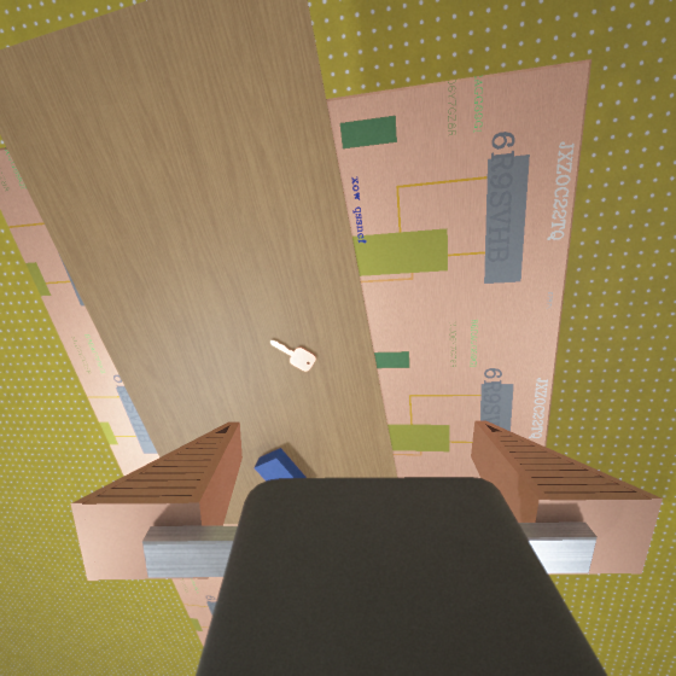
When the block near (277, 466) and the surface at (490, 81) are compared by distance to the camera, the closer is the surface at (490, 81).
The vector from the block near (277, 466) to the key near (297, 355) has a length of 15.9 cm.
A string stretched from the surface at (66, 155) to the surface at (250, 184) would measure 18.7 cm.
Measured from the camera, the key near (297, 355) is 48.1 cm away.
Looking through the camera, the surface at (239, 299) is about 46.5 cm away.
